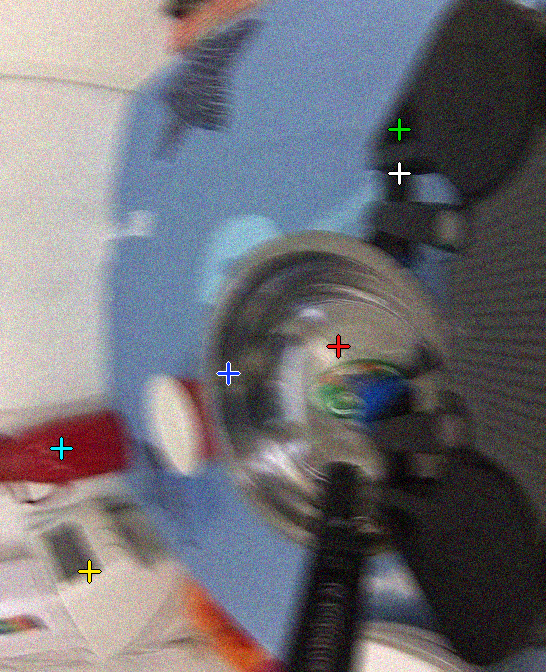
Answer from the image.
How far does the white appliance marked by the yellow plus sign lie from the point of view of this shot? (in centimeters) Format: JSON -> {"estimate_cm": 52.9}
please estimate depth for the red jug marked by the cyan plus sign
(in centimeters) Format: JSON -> {"estimate_cm": 56.1}
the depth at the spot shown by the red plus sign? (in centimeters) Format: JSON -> {"estimate_cm": 16.4}
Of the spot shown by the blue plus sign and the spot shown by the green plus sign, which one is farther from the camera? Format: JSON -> {"estimate": "spot shown by the blue plus sign"}
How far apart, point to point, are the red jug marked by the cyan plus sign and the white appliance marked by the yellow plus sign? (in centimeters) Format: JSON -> {"estimate_cm": 28.3}
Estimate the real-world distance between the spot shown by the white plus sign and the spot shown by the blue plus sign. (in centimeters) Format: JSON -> {"estimate_cm": 13.0}
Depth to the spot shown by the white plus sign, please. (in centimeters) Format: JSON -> {"estimate_cm": 7.9}
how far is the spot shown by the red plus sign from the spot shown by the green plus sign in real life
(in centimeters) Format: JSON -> {"estimate_cm": 10.9}
